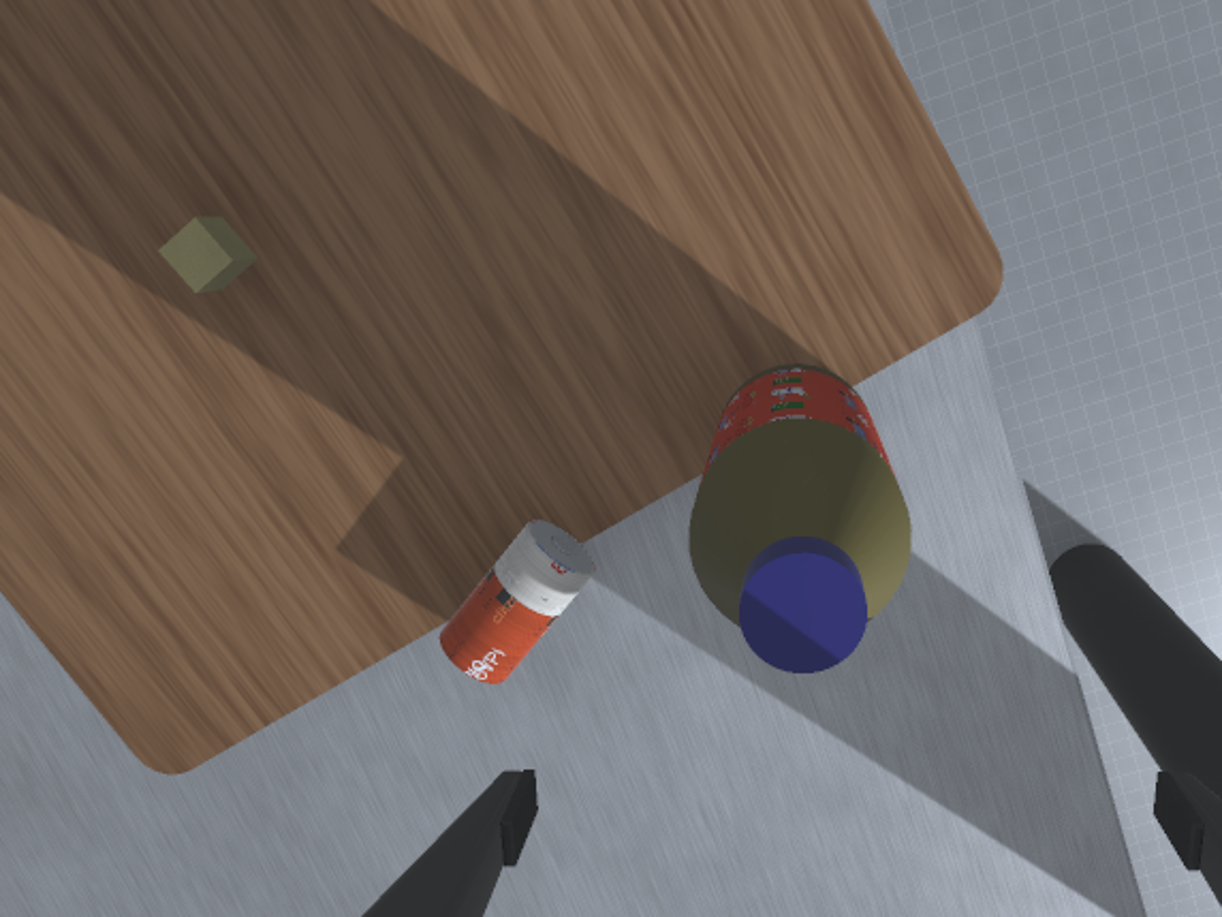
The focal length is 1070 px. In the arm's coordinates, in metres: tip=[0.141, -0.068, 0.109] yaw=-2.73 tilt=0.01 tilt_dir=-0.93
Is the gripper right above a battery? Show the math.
Battery: at (515, 601)
Going straight down, the gripper lands at: (827, 625)
Offset right in the picture ~ -0.115 m
Offset up in the picture ~ -0.053 m (measured parallel to the ground, though from here the point appears above the landing spot)
Picture right, in the arm's axes = (cos(yaw), sin(yaw)) = (cos(-2.73), sin(-2.73)) = (-0.916, -0.400)
Picture up, in the arm's axes = (-sin(yaw), cos(yaw)) = (0.400, -0.916)
Move = offset right * picture right + offset up * picture up = -0.115 * (-0.916, -0.400) + (-0.053) * (0.400, -0.916) = (0.084, 0.095) m
Target = tip + move = (0.141, -0.068) + (0.084, 0.095) = (0.225, 0.027) m
Distance to move = sqrt(0.084**2 + 0.095**2) = 0.127 m
Lined up (within 0.02 m)? 0.127 >= 0.02, so no
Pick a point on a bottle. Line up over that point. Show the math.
Bottle: at (795, 511)
Going straight down, the gripper lands at: (827, 625)
Offset right in the picture ~ -0.008 m
Offset up in the picture ~ 0.020 m
Picture right, in the arm's axes = (cos(yaw), sin(yaw)) = (cos(-2.73), sin(-2.73)) = (-0.916, -0.400)
Picture up, in the arm's axes = (-sin(yaw), cos(yaw)) = (0.400, -0.916)
Move = offset right * picture right + offset up * picture up = -0.008 * (-0.916, -0.400) + 0.020 * (0.400, -0.916) = (0.015, -0.015) m
Target = tip + move = (0.141, -0.068) + (0.015, -0.015) = (0.156, -0.083) m
Distance to move = sqrt(0.015**2 + (-0.015)**2) = 0.021 m
Lined up already (within 0.02 m)? 0.021 >= 0.02, so no
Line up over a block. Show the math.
Block: at (208, 253)
Going straight down, the gripper lands at: (827, 625)
Offset right in the picture ~ -0.223 m
Offset up in the picture ~ 0.080 m
Picture right, in the arm's axes = (cos(yaw), sin(yaw)) = (cos(-2.73), sin(-2.73)) = (-0.916, -0.400)
Picture up, in the arm's axes = (-sin(yaw), cos(yaw)) = (0.400, -0.916)
Move = offset right * picture right + offset up * picture up = -0.223 * (-0.916, -0.400) + 0.080 * (0.400, -0.916) = (0.236, 0.016) m
Target = tip + move = (0.141, -0.068) + (0.236, 0.016) = (0.377, -0.052) m
Distance to move = sqrt(0.236**2 + 0.016**2) = 0.237 m
Lined up already (within 0.02 m)? 0.237 >= 0.02, so no
